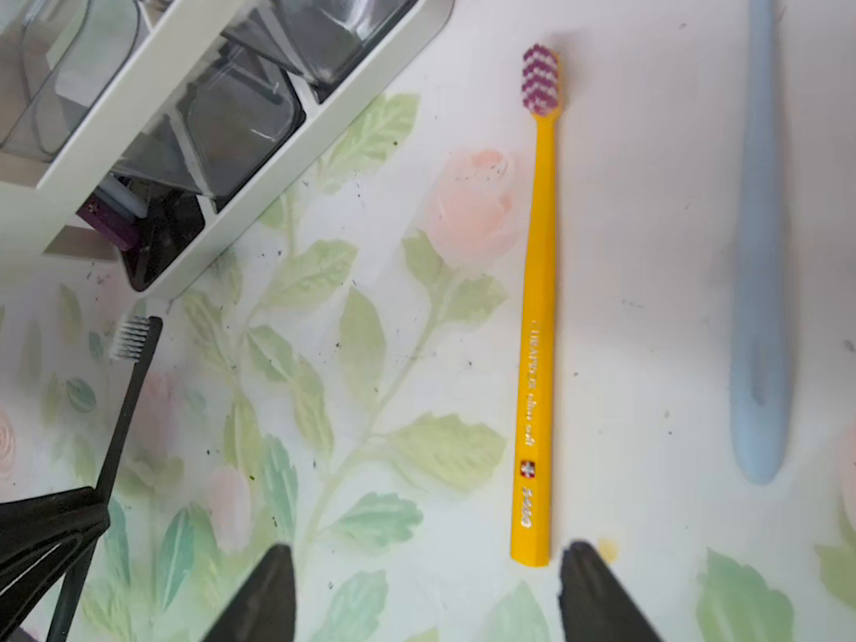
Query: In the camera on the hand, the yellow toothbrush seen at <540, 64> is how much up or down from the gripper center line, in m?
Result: up by 0.058 m
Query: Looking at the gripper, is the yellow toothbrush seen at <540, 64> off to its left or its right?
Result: right
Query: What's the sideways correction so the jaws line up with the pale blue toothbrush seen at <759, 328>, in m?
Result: right by 0.105 m
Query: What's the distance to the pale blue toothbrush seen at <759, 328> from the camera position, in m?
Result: approx. 0.172 m
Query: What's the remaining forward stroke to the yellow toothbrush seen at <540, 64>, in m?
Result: approx. 0.146 m
